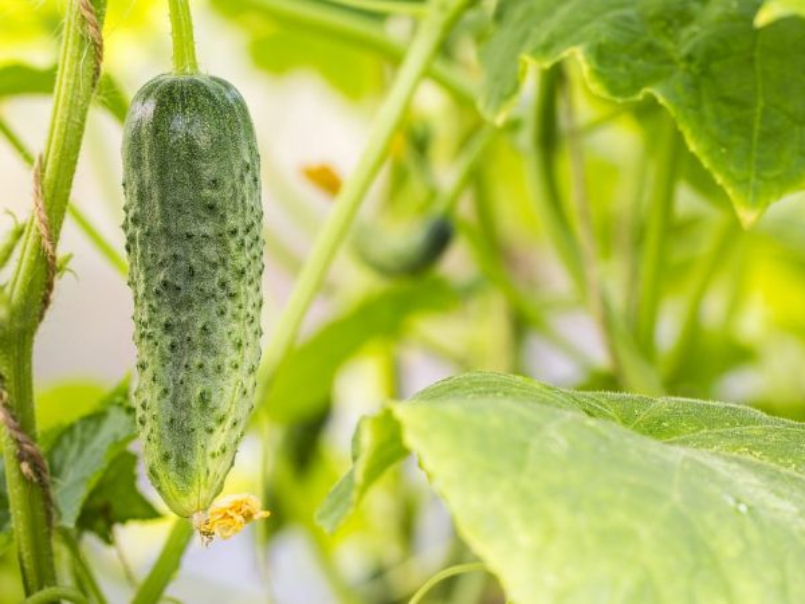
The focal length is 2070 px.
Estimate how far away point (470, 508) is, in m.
0.444
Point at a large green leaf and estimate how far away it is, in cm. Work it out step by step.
Location: (344, 342)
Edges: (267, 407), (436, 278)
Size in the image = √((436 − 267)² + (407 − 278)²) = 213 px
Real size ≈ 9.0 cm
Distance from the camera = focal length × real size ÷ size in the image = 2070 × 9.0 ÷ 213 = 87.5 cm
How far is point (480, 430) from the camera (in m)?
0.451
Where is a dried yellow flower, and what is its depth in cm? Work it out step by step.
Location: (228, 517)
Edges: (196, 529), (259, 504)
Size in the image = √((259 − 196)² + (529 − 504)²) = 68 px
Real size ≈ 1.7 cm
Distance from the camera = focal length × real size ÷ size in the image = 2070 × 1.7 ÷ 68 = 51.8 cm
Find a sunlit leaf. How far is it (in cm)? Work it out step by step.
Location: (86, 457)
Edges: (58, 517), (118, 406)
Size in the image = √((118 − 58)² + (517 − 406)²) = 126 px
Real size ≈ 3.7 cm
Distance from the camera = focal length × real size ÷ size in the image = 2070 × 3.7 ÷ 126 = 60.8 cm
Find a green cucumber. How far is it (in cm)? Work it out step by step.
Location: (191, 279)
Edges: (195, 74), (195, 513)
Size in the image = 513 − 74 = 439 px
Real size ≈ 10.9 cm
Distance from the camera = focal length × real size ÷ size in the image = 2070 × 10.9 ÷ 439 = 51.4 cm
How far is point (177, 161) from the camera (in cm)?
51.6
